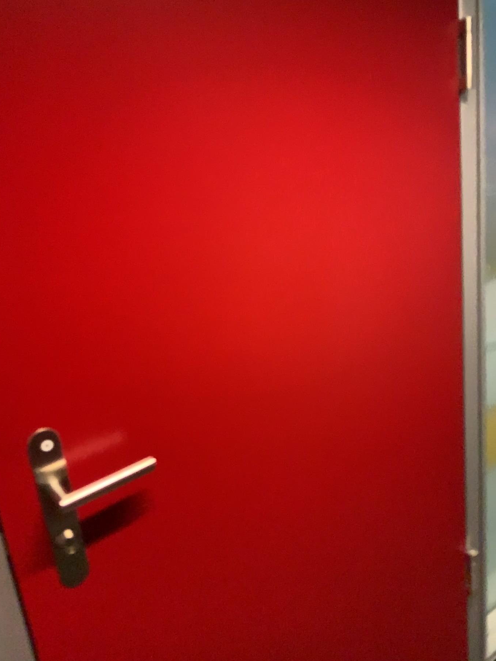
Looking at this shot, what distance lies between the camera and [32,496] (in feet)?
2.42

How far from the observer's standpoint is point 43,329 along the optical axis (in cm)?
71

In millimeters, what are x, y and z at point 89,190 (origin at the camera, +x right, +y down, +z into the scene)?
(-196, -175, 711)

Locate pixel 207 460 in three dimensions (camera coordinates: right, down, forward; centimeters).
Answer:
(-6, 20, 89)

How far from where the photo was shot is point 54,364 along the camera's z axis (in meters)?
0.73

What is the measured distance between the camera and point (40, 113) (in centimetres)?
66

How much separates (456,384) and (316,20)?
2.55 ft

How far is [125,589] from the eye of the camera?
2.77 ft

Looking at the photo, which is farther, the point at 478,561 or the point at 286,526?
the point at 478,561

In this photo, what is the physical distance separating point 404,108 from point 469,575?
109cm

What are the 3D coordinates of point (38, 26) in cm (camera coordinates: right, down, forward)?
(-24, -34, 64)

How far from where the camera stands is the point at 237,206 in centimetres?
84

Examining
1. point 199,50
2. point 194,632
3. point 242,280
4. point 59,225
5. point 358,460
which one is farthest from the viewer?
point 358,460

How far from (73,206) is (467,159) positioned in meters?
0.79

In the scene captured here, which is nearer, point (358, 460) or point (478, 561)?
point (358, 460)

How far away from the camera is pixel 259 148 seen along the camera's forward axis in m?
0.84

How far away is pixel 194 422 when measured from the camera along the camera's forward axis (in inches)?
34.0

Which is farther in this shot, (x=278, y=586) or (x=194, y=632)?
(x=278, y=586)

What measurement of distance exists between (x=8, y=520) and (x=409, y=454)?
78cm

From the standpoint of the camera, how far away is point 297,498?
102 centimetres

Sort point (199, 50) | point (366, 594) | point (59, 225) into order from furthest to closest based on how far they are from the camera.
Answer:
point (366, 594) > point (199, 50) > point (59, 225)

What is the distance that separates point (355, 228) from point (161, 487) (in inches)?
20.8

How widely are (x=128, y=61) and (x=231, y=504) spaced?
2.18ft
